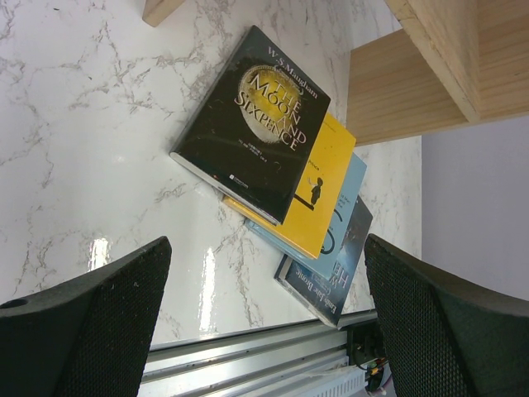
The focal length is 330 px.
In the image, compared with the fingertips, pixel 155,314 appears lower.
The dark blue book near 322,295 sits 0.364 m from the gripper's fingertips.
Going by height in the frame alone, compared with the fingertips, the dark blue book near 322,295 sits lower.
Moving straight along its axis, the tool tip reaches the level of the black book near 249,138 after 0.217 m.
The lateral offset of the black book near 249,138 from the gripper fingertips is 0.021 m to the left.
